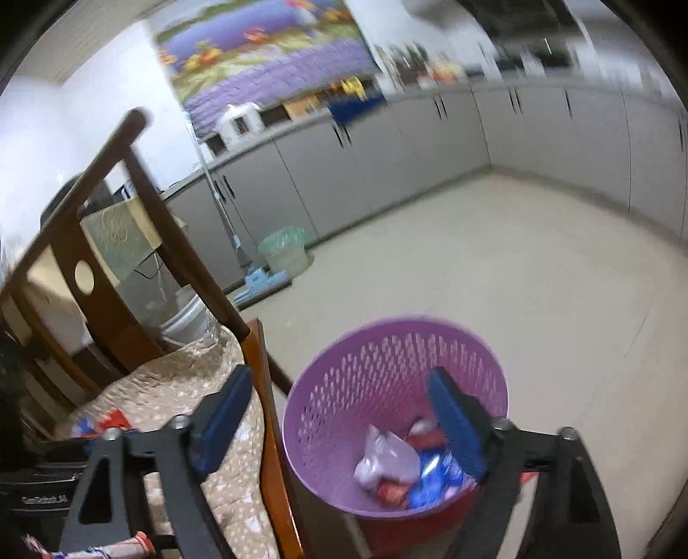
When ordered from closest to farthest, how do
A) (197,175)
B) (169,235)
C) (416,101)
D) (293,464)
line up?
1. (293,464)
2. (169,235)
3. (197,175)
4. (416,101)

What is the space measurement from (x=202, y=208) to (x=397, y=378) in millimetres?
1415

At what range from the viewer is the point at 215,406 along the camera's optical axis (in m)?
0.08

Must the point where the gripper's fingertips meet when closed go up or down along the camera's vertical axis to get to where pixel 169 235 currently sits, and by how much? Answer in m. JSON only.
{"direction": "up", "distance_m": 0.112}

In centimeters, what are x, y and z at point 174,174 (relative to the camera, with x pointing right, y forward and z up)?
(-121.3, 151.6, 90.2)

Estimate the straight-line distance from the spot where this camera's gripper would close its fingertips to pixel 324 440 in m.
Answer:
0.20

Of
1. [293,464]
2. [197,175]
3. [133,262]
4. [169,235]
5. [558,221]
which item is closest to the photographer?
[293,464]

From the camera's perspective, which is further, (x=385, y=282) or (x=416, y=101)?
(x=416, y=101)

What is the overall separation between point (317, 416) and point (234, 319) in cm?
17.9

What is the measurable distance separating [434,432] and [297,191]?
4.634 ft

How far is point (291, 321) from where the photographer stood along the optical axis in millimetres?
1129

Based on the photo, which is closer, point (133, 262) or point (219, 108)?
point (133, 262)

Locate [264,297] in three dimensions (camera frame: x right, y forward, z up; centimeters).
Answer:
(-39.6, 137.2, -0.5)

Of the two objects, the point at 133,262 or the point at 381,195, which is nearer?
the point at 133,262

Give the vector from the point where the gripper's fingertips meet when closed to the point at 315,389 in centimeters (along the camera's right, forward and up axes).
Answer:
(-2.8, 15.7, -6.9)

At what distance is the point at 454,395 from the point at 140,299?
1862 millimetres

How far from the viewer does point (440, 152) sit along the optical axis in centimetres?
154.8

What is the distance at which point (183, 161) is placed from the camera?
150.0cm

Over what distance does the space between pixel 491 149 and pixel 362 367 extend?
210.7cm

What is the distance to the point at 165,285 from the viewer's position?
4.534 ft

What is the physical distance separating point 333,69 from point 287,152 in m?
1.04

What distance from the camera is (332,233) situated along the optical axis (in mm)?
1630

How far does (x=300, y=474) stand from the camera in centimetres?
18.1

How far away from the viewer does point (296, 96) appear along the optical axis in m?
1.55

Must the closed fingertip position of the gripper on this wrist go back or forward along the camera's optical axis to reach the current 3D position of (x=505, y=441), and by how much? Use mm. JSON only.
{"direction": "back", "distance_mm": 68}

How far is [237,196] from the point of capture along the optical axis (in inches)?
52.48

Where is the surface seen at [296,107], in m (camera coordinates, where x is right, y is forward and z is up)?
(-0.317, 1.595, 1.418)
